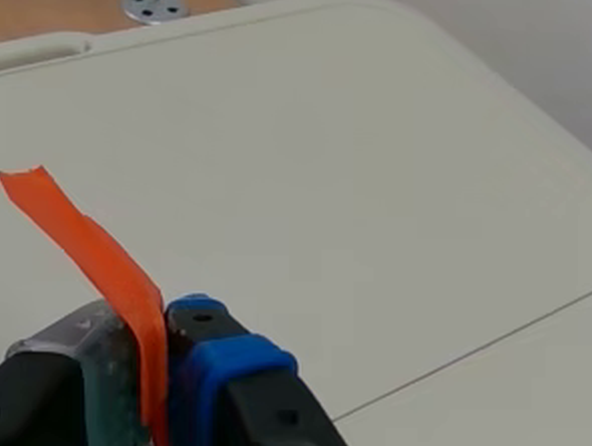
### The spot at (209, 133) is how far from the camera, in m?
Approx. 0.409 meters.

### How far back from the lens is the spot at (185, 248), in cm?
Approx. 35.1 centimeters.

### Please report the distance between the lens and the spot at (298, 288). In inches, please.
Approx. 13.6 inches.

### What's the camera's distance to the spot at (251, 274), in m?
Approx. 0.347 meters.

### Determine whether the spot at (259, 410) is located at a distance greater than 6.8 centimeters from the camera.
Yes.

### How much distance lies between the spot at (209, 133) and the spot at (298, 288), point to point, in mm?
Approx. 107 millimeters.

